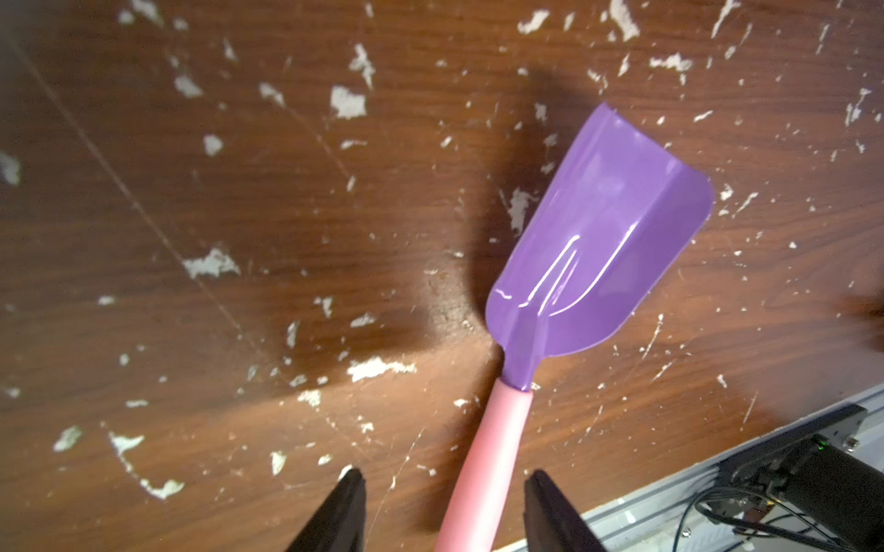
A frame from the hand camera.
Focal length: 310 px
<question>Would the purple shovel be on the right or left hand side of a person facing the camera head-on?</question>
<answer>left</answer>
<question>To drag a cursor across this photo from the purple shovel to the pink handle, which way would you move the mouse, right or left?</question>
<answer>left</answer>
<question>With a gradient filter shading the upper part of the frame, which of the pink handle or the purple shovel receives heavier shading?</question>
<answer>the purple shovel</answer>
